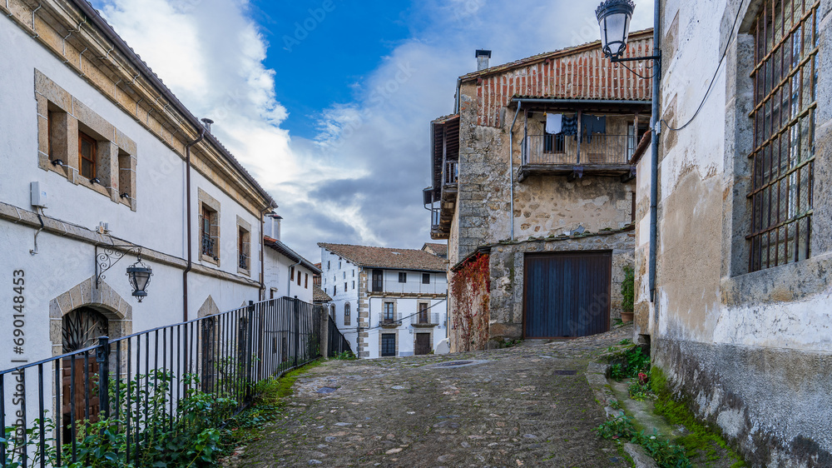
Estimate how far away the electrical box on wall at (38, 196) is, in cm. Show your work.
Opposite edges: (38, 181), (39, 207)
True size ≈ 28.4 cm
Size in pixels = √((39 - 38)² + (207 - 181)²) = 26 px
Focal length ≈ 540 px
Distance from the camera = focal length × true size / size in pixels = 540 × 28.4 / 26 = 589.8 cm
